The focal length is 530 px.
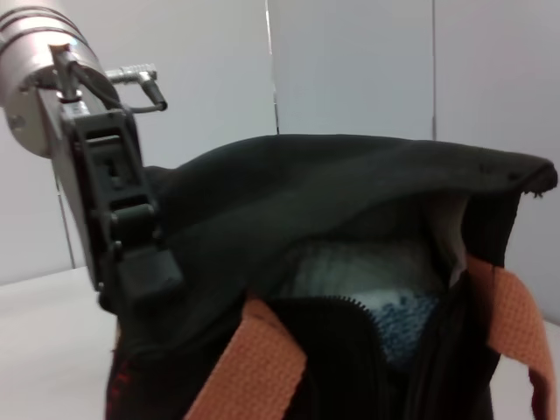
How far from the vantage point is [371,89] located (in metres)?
0.766

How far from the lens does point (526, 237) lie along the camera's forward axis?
597mm

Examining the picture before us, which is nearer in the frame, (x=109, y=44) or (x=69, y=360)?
(x=69, y=360)

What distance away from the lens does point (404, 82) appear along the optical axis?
27.89 inches

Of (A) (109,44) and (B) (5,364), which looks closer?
(B) (5,364)

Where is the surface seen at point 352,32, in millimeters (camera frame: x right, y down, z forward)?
(96, -260, 774)

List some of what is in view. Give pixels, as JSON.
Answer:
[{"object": "zipper", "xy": [354, 306]}]

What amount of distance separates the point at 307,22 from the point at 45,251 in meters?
0.551

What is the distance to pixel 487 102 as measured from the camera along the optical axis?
0.606 meters

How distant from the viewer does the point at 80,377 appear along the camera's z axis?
1.788 ft

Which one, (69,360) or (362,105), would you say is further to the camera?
(362,105)

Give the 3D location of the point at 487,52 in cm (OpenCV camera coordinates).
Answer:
(22.3, -17.6, 59.2)

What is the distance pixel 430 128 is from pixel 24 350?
1.841 feet

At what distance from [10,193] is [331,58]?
0.525 meters

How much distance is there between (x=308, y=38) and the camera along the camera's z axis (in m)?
0.863

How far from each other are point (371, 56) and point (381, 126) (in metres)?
0.099

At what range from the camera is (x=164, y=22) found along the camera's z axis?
0.853 m

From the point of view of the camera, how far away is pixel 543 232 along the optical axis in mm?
577
